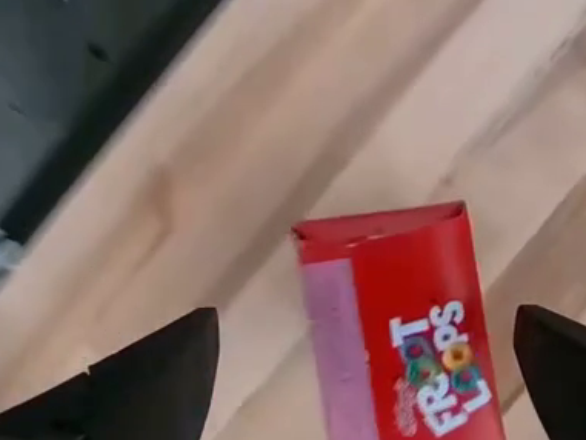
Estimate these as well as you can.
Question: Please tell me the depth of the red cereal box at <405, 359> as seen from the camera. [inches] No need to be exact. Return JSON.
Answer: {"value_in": 4}

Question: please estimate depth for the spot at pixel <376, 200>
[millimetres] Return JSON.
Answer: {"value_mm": 232}

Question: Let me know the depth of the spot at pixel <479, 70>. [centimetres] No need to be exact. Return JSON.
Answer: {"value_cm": 23}

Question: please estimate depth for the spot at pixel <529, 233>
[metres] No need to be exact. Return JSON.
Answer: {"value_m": 0.22}

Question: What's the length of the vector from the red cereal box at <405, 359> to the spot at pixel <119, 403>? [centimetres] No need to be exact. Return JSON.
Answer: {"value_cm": 6}

